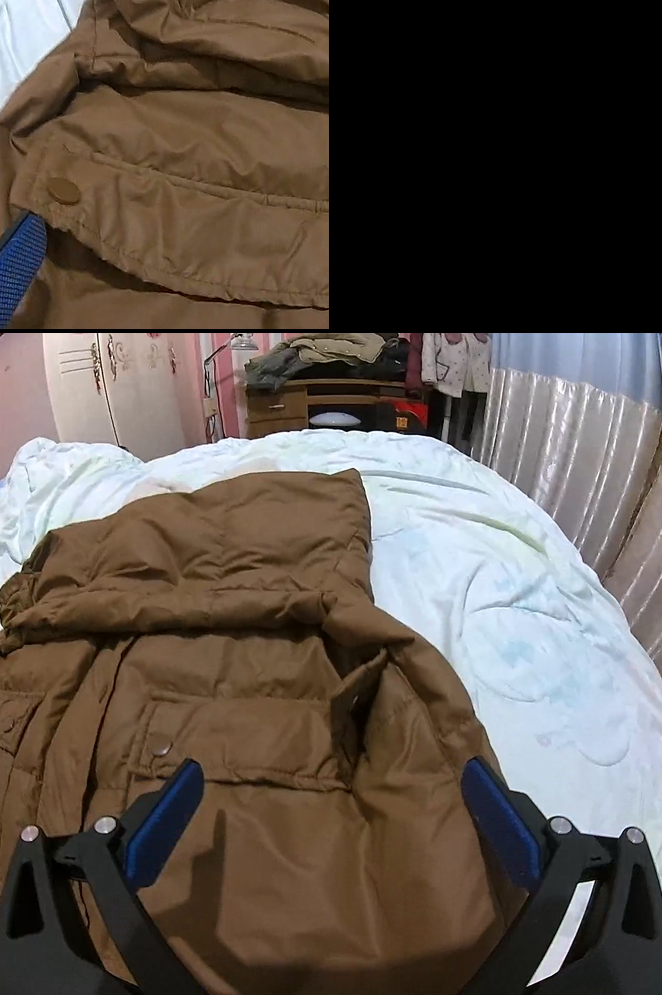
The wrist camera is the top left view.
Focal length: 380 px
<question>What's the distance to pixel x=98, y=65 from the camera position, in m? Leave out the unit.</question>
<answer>0.191</answer>
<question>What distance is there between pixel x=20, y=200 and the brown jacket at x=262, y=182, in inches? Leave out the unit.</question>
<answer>4.2</answer>
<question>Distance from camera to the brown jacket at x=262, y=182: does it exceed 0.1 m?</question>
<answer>Yes.</answer>
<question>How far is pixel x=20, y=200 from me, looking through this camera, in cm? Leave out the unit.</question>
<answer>14.5</answer>
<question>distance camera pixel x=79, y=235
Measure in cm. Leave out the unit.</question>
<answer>14.2</answer>
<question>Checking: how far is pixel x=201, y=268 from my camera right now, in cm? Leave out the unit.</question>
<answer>15.5</answer>
